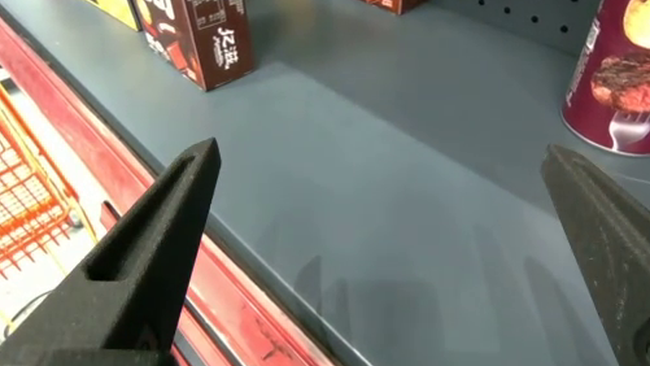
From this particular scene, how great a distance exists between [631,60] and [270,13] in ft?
1.063

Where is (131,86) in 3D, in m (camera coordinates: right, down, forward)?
(-0.152, -0.077, 0.343)

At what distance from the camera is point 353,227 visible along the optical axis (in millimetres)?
231

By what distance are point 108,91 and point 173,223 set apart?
29.0 cm

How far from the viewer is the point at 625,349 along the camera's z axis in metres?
0.085

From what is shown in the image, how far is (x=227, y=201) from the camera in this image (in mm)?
247

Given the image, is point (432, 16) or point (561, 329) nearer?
point (561, 329)

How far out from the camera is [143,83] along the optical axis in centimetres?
34.6

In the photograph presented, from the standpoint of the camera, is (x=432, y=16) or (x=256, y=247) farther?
(x=432, y=16)

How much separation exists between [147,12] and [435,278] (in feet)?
0.996

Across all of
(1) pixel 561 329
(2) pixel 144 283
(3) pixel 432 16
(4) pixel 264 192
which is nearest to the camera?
(2) pixel 144 283

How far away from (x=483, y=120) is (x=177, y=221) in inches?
9.81

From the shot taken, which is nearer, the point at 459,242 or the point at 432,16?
the point at 459,242

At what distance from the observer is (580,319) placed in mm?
188

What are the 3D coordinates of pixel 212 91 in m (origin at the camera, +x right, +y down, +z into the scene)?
(-0.087, -0.071, 0.333)

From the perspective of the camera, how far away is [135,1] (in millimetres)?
360

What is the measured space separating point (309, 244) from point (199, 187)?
120 mm

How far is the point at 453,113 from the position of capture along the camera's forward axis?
299 mm

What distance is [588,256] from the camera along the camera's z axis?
9.9cm

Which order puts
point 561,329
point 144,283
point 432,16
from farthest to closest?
point 432,16
point 561,329
point 144,283

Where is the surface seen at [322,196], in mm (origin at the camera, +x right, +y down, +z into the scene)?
(-1, 7, 247)

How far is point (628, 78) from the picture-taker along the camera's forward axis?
244mm

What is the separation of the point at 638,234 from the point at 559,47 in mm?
363
